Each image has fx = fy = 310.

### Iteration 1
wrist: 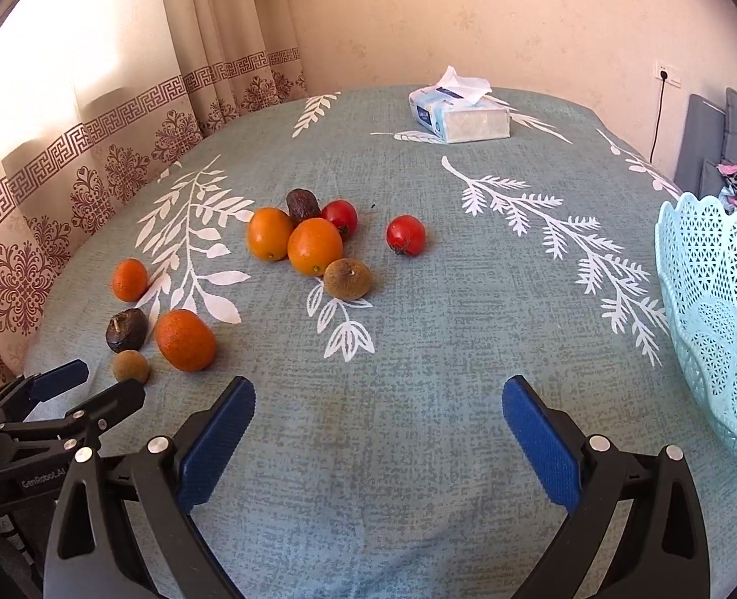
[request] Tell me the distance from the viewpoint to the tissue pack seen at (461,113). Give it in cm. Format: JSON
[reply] {"estimate_cm": 29.0}
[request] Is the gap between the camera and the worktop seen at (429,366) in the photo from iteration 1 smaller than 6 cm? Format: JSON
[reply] {"estimate": false}

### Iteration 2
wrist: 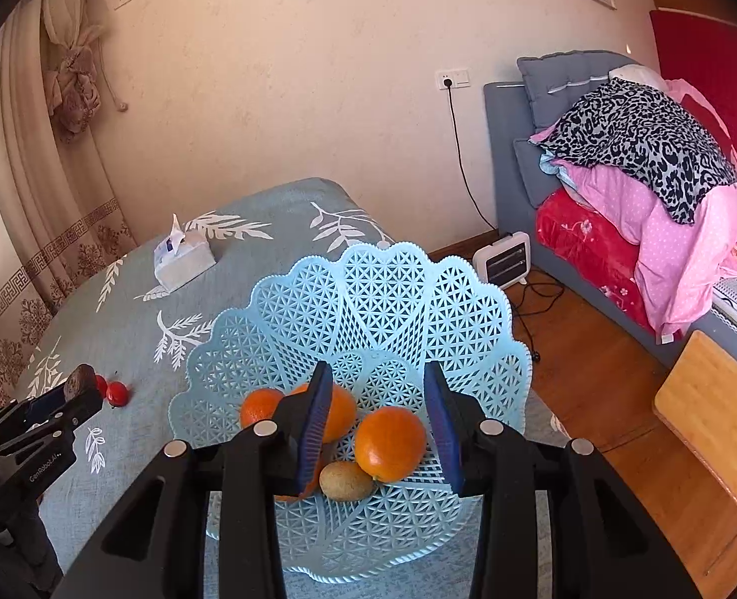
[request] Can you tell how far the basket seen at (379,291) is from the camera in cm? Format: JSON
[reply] {"estimate_cm": 22.8}
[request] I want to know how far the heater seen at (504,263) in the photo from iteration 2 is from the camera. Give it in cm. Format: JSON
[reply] {"estimate_cm": 121.7}

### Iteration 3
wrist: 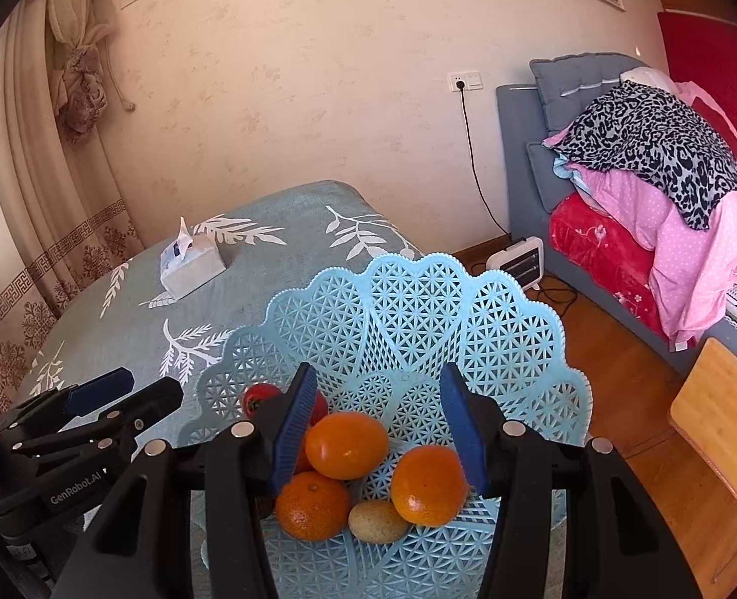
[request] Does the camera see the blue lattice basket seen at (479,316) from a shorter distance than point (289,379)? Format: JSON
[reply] {"estimate": true}
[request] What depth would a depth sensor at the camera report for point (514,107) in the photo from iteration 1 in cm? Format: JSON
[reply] {"estimate_cm": 38.6}
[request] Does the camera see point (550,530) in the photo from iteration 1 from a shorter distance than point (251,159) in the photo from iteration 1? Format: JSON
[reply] {"estimate": true}
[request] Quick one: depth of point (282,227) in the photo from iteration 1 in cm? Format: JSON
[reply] {"estimate_cm": 20.9}
